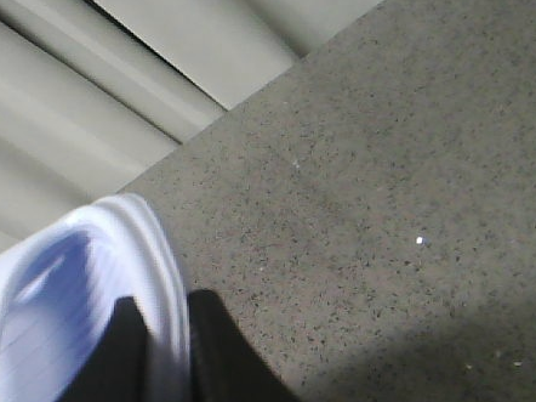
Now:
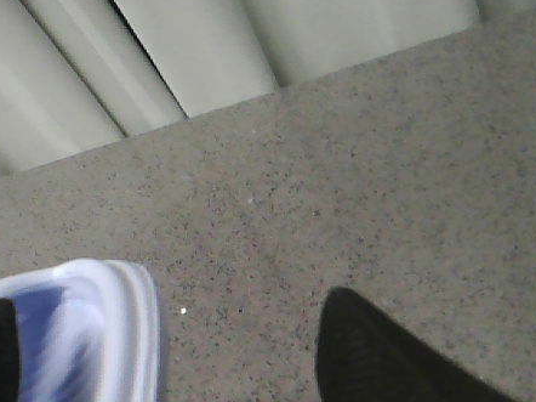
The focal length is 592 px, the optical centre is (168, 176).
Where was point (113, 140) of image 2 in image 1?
[170, 150]
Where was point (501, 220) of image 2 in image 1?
[506, 108]
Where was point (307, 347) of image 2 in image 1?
[368, 264]
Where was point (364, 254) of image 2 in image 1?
[398, 174]
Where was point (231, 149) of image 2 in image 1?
[269, 125]
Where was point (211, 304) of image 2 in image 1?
[283, 256]
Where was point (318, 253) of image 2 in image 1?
[360, 186]
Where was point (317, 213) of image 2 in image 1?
[352, 154]
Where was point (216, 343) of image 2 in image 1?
[294, 285]
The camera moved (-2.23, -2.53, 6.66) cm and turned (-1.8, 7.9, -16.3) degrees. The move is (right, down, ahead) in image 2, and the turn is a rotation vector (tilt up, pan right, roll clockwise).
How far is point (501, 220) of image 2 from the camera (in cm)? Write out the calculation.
Match in image 1: (506, 108)
Lens distortion: small
With the camera's turn undone = (506, 108) rotated by (1.8, -7.9, 16.3) degrees = (414, 175)
Shift in x = 414 - 501 = -87 px
Pixels from centre = 414 - 168 = 246 px
Depth = (focal length * move right - pixels from centre * move ahead) / shift = (592 * (-2.23) - 246 * 6.66) / (-87) = (-1320.16 - 1638.36) / (-87) = -2958.52 / (-87) = 34.0 cm
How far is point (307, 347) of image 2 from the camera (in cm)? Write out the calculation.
Match in image 1: (368, 264)
Lens distortion: small
With the camera's turn undone = (368, 264) rotated by (1.8, -7.9, 16.3) degrees = (252, 282)
Shift in y = 282 - 347 = -65 px
Pixels from centre = 282 - 176 = 106 px
Depth = (focal length * move down - pixels from centre * move ahead) / shift = (592 * (-2.53) - 106 * 6.66) / (-65) = (-1497.76 - 705.96) / (-65) = -2203.72 / (-65) = 33.9 cm
